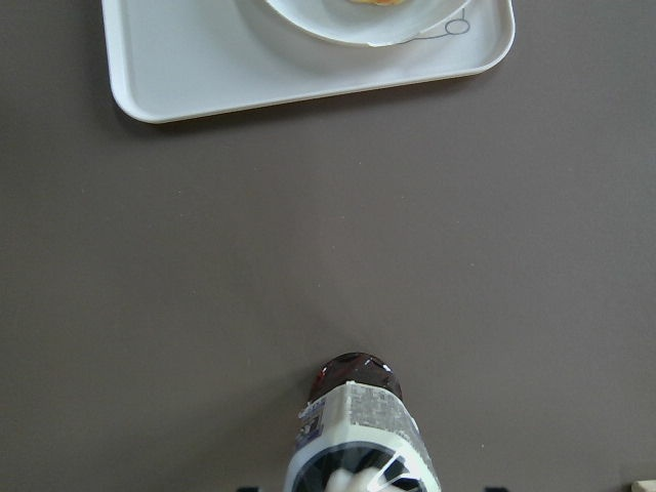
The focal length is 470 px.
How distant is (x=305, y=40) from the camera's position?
1.195 feet

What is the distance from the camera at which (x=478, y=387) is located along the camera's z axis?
345 mm

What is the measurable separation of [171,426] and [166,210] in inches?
6.42

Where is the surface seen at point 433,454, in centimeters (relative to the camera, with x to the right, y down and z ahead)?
(7.5, 15.3, 34.4)

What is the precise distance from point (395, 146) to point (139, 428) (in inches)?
11.29

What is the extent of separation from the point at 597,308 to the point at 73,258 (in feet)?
1.295

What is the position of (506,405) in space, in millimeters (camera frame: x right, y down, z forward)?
(129, 117, 344)

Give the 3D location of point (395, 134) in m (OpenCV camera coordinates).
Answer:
(0.050, -0.083, 0.359)

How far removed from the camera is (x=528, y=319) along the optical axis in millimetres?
346

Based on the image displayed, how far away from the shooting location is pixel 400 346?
35.0 centimetres

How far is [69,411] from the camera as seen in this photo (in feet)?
1.178

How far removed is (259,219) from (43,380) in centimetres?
20.6

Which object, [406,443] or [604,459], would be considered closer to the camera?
[406,443]

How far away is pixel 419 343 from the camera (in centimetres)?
34.9

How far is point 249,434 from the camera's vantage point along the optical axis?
1.153 feet

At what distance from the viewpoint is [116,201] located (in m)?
0.367

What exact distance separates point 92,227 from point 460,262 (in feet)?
0.925

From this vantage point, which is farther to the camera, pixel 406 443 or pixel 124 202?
pixel 124 202

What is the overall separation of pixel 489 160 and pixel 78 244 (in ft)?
1.051

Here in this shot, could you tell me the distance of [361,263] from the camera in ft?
1.164
